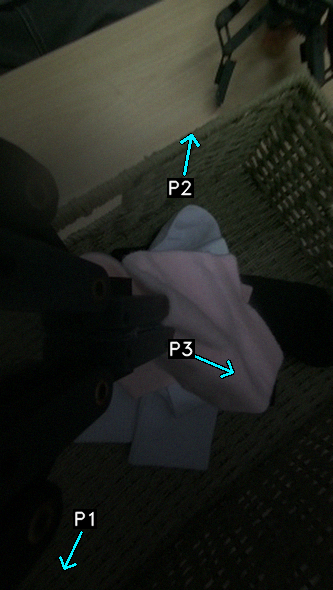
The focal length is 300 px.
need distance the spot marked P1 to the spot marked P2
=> Somewhere around 336 millimeters.
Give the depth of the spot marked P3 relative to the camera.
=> Close to 139 millimeters.
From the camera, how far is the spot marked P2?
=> Close to 182 millimeters.
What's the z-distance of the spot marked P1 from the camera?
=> It's 242 millimeters away.
